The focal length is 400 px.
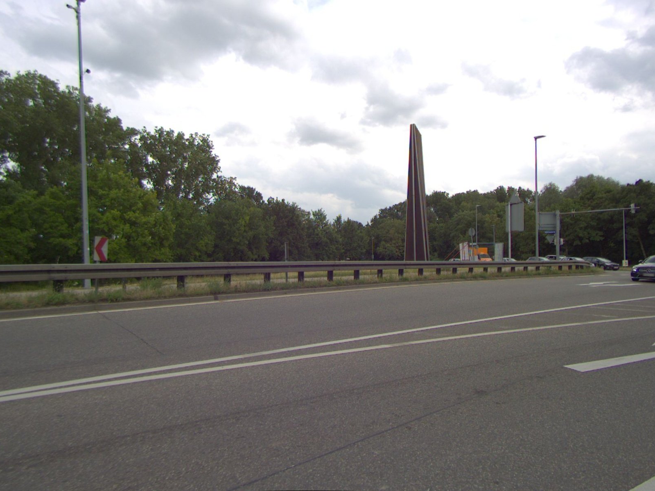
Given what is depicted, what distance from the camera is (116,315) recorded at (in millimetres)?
6747

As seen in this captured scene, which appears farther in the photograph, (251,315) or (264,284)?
(264,284)

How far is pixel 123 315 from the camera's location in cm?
681

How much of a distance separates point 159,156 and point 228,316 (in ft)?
248

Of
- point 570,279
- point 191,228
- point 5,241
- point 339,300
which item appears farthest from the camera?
point 191,228

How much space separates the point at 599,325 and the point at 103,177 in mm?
48751

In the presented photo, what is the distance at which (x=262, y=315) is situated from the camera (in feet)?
24.4

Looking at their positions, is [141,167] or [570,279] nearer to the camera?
[570,279]

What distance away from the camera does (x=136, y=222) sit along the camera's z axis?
49.3 m

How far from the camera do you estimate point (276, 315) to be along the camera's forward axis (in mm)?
7550

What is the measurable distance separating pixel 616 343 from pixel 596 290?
10173mm

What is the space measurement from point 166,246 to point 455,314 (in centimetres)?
5403

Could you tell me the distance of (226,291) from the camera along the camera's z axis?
9.89m

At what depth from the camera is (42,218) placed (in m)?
43.9

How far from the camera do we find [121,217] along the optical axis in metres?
46.5

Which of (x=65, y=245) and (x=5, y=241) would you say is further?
(x=65, y=245)

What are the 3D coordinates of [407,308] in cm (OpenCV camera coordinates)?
(177, 135, 900)

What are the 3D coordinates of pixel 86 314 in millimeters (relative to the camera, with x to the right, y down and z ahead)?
(-4073, 1122, 6629)

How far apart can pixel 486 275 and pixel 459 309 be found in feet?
37.8

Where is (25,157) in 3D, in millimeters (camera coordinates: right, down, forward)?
(-47773, -13433, 61855)

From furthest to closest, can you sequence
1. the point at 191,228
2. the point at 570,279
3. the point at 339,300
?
the point at 191,228 → the point at 570,279 → the point at 339,300

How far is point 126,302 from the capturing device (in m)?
8.17

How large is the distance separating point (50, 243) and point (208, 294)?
5060 centimetres
